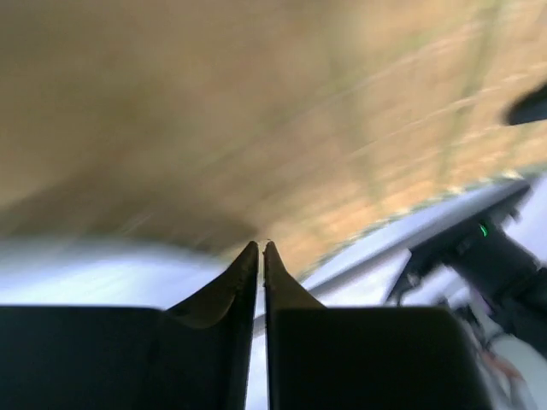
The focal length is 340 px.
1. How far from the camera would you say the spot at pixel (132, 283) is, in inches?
About 5.7 in from the camera.
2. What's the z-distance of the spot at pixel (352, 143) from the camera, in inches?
5.4 in or so.
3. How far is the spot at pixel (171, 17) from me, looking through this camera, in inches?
It's roughly 3.1 in from the lens.
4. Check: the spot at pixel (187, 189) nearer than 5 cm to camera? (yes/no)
No
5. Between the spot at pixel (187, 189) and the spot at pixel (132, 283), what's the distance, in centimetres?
Looks like 5.6 cm.
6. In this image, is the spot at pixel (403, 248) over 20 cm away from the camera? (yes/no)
Yes
